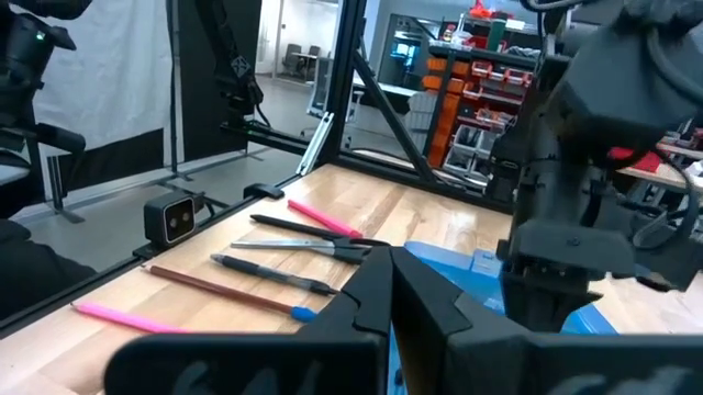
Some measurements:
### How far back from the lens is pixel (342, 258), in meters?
about 0.42 m

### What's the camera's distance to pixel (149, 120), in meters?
about 2.21 m

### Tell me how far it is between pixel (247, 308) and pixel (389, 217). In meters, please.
about 0.29 m

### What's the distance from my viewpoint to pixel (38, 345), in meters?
about 0.25 m

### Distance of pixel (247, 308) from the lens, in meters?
about 0.32 m

